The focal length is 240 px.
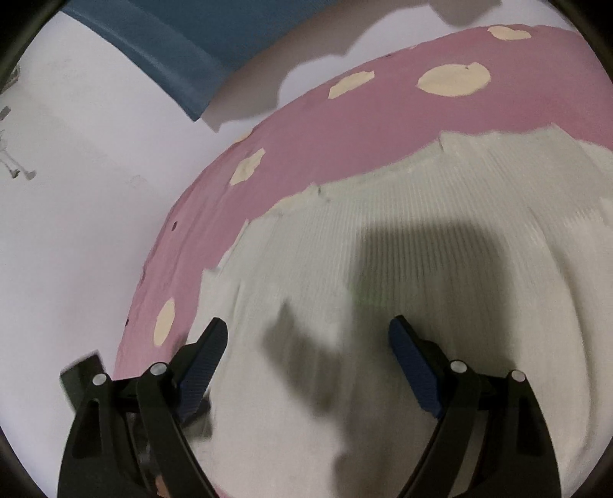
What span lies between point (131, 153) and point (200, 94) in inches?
23.01

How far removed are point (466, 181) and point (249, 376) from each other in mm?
218

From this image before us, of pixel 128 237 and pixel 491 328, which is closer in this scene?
pixel 491 328

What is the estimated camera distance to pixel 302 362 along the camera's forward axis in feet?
0.480

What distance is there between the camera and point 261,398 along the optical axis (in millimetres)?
147

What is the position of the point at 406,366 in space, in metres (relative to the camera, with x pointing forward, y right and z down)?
(0.088, 0.043, 0.048)

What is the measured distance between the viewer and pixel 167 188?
0.945 m

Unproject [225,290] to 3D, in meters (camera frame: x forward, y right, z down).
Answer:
(0.251, -0.095, 0.038)

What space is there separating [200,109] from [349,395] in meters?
0.725

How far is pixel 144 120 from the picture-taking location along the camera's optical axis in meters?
0.609

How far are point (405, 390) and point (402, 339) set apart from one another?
31 millimetres

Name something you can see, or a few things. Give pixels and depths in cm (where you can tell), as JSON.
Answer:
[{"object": "white wall", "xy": [95, 191]}, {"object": "pink cloth", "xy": [345, 134], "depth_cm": 26.4}, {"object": "sweater", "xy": [421, 249], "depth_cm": 13.2}]

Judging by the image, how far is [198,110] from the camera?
0.524 metres

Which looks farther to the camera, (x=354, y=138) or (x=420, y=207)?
(x=354, y=138)

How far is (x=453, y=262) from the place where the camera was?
11.5 centimetres

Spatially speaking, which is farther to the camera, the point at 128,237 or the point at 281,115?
the point at 128,237

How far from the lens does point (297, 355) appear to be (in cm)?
15.2

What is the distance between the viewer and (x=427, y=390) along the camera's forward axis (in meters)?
0.068
